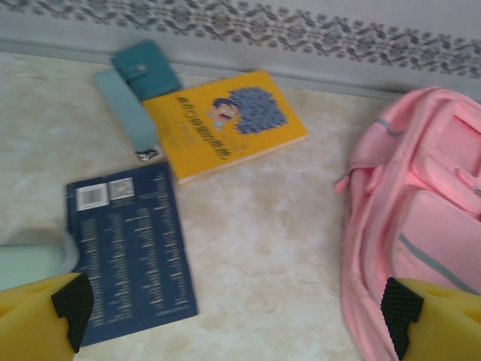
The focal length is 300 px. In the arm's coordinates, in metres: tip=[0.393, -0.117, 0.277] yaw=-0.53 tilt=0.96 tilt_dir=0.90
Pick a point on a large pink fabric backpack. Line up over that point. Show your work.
Large pink fabric backpack: pixel (420, 226)
Where the gripper would land: (188, 325)
Offset right in the image ≈ 0.261 m
Offset up in the image ≈ 0.109 m
Image right, in the arm's axes = (cos(yaw), sin(yaw)) = (cos(-0.53), sin(-0.53)) = (0.863, -0.506)
Image up, in the arm's axes = (-sin(yaw), cos(yaw)) = (0.506, 0.863)
Move = offset right * image right + offset up * image up = 0.261 * (0.863, -0.506) + 0.109 * (0.506, 0.863) = (0.280, -0.038) m
Target = tip + move = (0.393, -0.117) + (0.280, -0.038) = (0.673, -0.155) m
Distance to move = sqrt(0.280^2 + (-0.038)^2) = 0.283 m
Lined up before moving (within 0.02 m)? 0.283 >= 0.02, so no
